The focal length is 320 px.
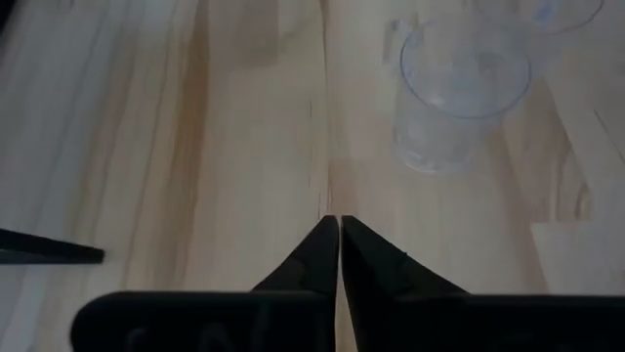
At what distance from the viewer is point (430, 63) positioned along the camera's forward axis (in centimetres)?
28.2

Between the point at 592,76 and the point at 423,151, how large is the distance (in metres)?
0.166

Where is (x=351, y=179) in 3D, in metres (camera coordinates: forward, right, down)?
(0.252, 0.029, 0.000)

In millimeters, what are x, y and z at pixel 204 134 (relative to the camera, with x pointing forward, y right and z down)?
(284, -99, -40)

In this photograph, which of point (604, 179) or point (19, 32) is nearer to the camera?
point (604, 179)

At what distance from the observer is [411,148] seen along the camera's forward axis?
9.46 inches

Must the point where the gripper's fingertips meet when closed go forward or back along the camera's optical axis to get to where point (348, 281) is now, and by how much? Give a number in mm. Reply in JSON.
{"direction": "back", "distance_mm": 20}

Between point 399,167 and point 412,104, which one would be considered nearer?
point 412,104

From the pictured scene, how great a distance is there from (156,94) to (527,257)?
1.133 ft

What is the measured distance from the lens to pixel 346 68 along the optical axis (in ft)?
0.962

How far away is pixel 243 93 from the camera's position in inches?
11.66

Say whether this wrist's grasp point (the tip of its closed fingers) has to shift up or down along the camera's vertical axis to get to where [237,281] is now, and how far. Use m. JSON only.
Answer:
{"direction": "down", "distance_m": 0.056}

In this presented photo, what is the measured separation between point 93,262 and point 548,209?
343mm

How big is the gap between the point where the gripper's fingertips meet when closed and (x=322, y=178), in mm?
146

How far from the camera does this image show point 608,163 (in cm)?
23.2

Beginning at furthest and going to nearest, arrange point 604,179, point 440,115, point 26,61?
point 26,61
point 604,179
point 440,115

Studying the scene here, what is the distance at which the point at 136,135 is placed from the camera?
29.3cm

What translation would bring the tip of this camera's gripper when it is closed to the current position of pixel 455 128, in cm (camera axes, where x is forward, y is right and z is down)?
(9.0, 7.9, -5.1)

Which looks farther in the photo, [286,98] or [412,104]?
[286,98]

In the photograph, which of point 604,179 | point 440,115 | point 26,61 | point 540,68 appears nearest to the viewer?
point 440,115

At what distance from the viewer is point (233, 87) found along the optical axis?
0.985 ft

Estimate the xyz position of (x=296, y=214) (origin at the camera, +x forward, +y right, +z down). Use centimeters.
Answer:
(24.6, -1.4, 2.8)

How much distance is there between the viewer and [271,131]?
27.7cm

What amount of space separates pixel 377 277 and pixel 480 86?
261 mm

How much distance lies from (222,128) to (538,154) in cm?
26.1

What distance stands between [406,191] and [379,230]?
38 mm

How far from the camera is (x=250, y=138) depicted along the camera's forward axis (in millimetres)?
277
